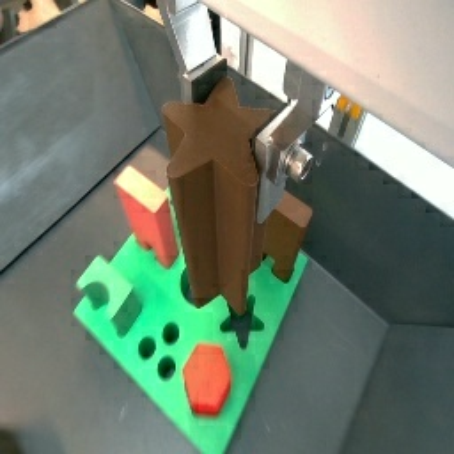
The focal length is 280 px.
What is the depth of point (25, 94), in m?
0.45
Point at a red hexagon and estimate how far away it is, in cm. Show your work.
Pixel: (206, 371)
Edge pixels: (185, 379), (229, 379)
Apparent span = 229 - 185 = 44 px
Physical span ~ 4.4 cm
Depth = focal length * physical span / apparent span = 280 * 4.4 / 44 = 28.0 cm
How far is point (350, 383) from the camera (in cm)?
37.1
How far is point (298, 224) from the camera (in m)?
0.30
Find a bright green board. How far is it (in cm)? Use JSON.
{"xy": [158, 289], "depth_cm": 37.2}
